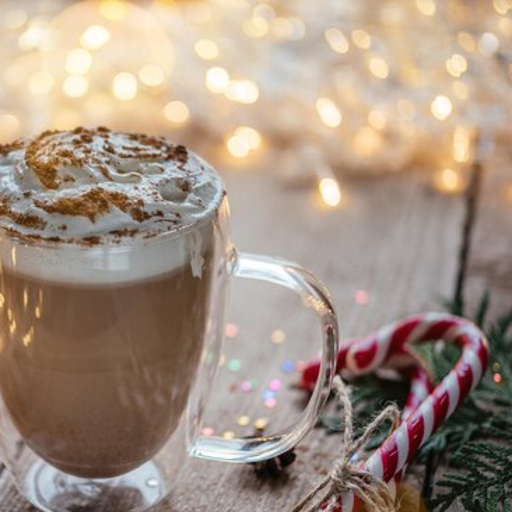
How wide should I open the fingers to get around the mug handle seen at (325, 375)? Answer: approx. 46 mm
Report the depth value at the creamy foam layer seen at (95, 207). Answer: approx. 440 mm
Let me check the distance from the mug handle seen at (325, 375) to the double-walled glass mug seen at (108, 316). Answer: approx. 75 mm
